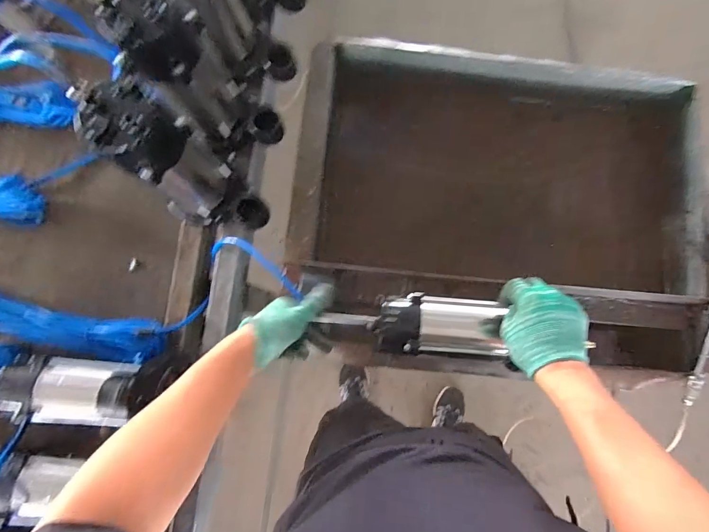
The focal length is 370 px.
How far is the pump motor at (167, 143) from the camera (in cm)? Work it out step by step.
Endpoints: (85, 84), (222, 218)
True size: about 26.9 cm
Size in pixels = sqrt((222 - 85)^2 + (218 - 84)^2) = 192 px
Distance from the camera = focal length * true size / size in pixels = 370 * 26.9 / 192 = 51.8 cm
